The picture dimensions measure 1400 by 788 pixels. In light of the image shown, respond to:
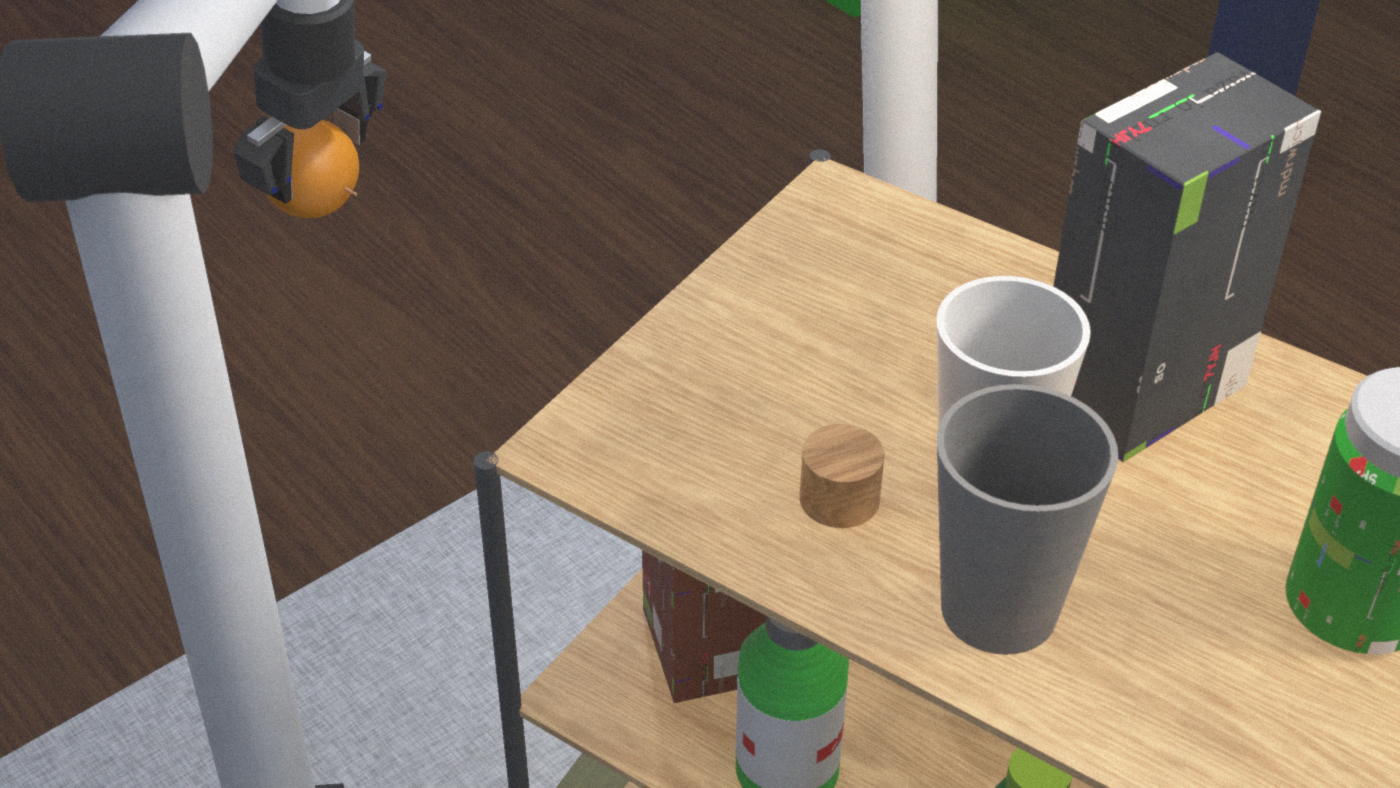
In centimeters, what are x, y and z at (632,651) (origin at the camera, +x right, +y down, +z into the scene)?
(-3.8, 14.7, 109.4)

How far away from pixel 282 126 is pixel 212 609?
50.8 centimetres

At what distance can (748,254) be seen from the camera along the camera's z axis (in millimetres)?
1052

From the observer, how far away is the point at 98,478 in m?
2.353

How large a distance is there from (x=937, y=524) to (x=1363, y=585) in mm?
193

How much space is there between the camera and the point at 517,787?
1.109 meters

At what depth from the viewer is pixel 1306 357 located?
992 millimetres

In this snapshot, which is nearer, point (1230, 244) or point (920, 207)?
point (1230, 244)

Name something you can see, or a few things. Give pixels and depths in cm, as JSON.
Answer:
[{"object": "box", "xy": [1179, 241], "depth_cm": 84.5}, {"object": "cylinder", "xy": [841, 475], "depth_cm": 88.5}]

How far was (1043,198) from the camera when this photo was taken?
2.775m

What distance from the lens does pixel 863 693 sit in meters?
1.073

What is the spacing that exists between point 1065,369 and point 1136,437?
0.112 meters

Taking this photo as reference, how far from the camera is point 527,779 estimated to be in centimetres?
111.0

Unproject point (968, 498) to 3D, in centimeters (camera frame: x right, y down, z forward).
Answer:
(10.9, 4.2, 78.1)

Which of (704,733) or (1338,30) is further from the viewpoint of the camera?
(1338,30)

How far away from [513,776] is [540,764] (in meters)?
0.177

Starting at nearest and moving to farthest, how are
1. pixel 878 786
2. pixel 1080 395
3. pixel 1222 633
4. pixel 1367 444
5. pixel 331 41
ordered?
pixel 1367 444, pixel 1222 633, pixel 1080 395, pixel 878 786, pixel 331 41

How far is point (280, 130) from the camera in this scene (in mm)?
1330
